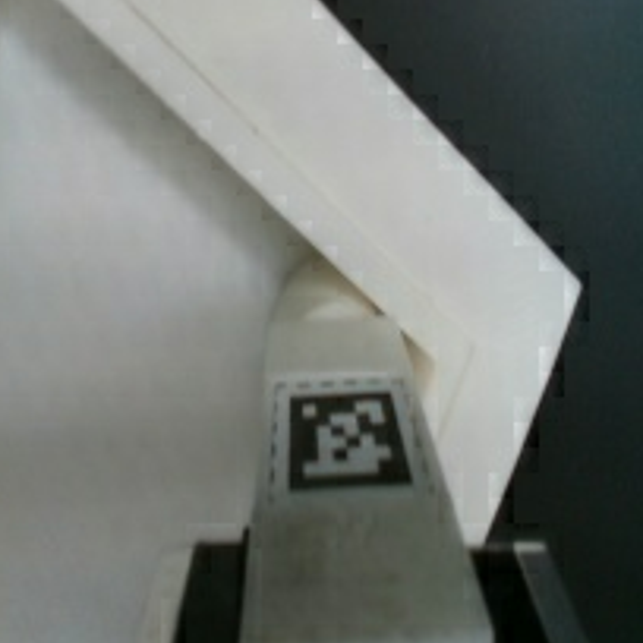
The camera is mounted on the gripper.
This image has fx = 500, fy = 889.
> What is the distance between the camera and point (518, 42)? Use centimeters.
13.9 centimeters
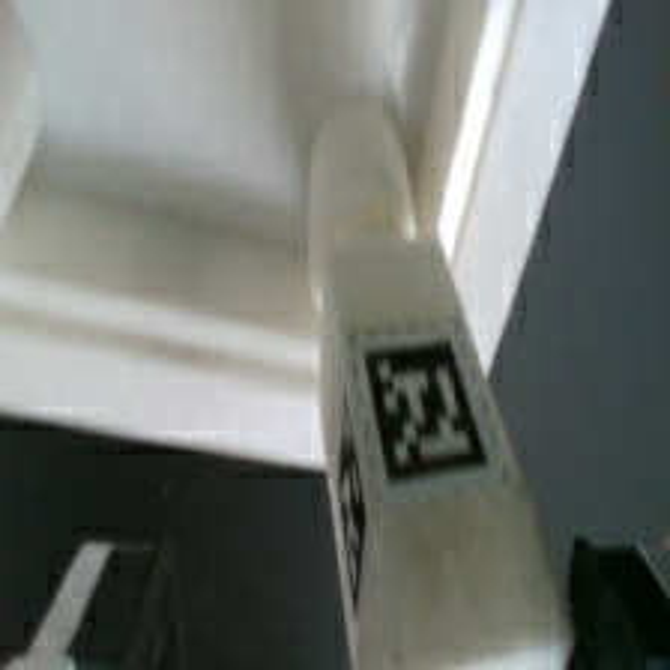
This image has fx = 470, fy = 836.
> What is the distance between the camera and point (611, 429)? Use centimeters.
23.6 centimeters
